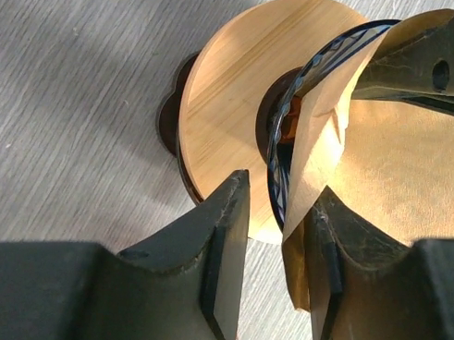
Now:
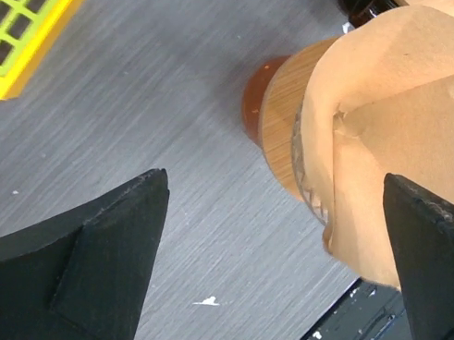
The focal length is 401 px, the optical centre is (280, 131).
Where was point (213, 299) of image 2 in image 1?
out of view
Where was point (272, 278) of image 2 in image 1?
out of view
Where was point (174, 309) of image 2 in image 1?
out of view
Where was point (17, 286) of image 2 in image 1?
on the gripper
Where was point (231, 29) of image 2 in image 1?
hidden
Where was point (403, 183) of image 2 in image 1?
on the gripper
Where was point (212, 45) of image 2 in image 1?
hidden
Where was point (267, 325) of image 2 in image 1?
out of view
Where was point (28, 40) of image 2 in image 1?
out of view
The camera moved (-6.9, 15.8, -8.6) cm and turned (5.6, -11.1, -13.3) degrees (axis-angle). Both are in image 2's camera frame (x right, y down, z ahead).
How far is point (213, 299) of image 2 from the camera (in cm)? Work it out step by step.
Match in image 1: out of view, so can't triangulate
Estimated depth ≈ 36.9 cm
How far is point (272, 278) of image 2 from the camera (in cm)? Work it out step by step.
Match in image 1: out of view, so can't triangulate
Estimated depth ≈ 38.1 cm
